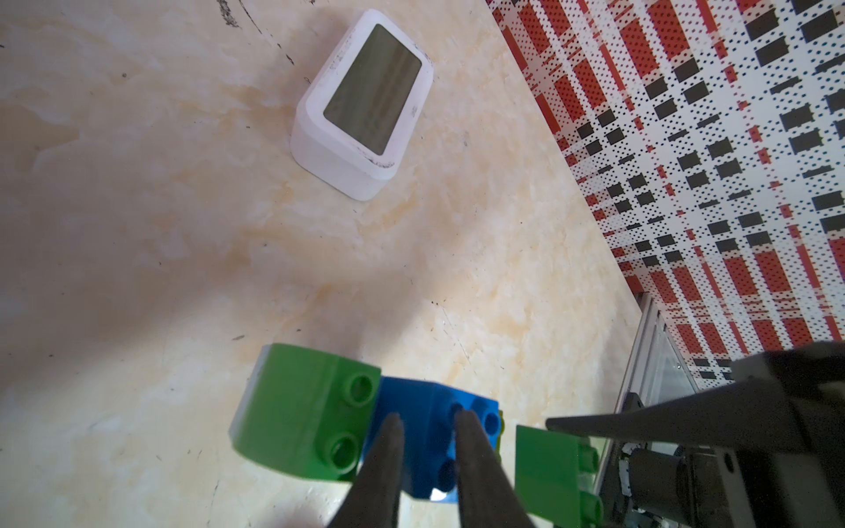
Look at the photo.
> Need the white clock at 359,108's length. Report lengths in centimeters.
14 centimeters
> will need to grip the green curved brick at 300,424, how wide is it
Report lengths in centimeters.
4 centimeters
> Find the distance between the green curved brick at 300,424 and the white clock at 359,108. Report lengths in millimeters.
194 millimeters
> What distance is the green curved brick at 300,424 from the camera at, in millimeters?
85 millimeters
